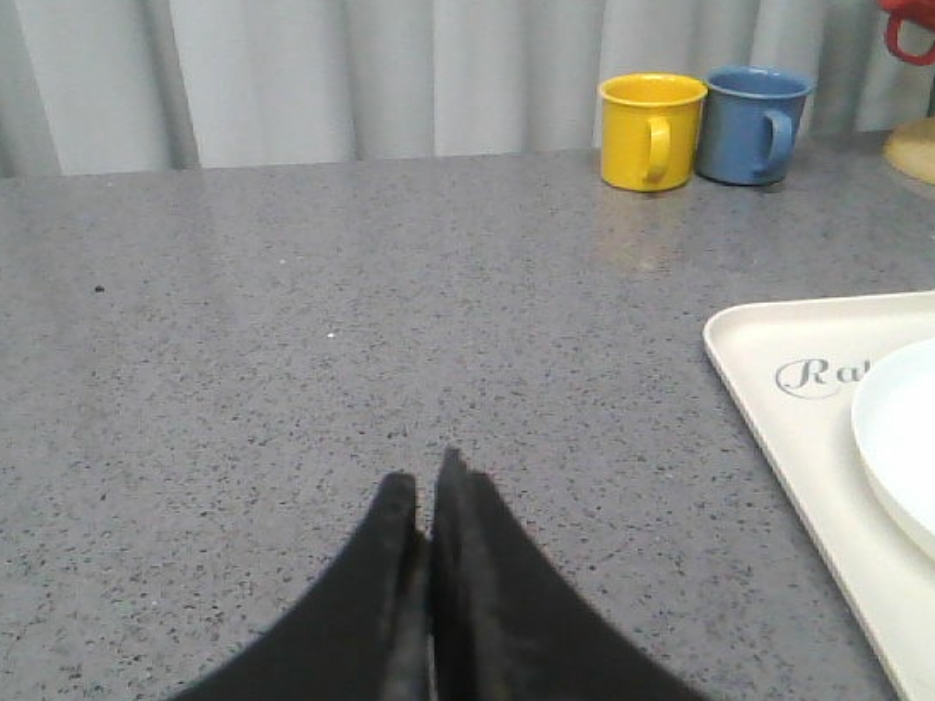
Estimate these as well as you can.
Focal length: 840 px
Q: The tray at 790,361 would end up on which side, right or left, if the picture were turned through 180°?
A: Left.
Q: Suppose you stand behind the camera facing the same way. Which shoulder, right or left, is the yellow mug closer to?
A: Right.
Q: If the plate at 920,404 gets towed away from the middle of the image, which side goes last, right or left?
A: Left.
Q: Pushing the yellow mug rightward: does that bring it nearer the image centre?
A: No.
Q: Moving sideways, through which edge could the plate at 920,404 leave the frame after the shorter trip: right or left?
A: Right.
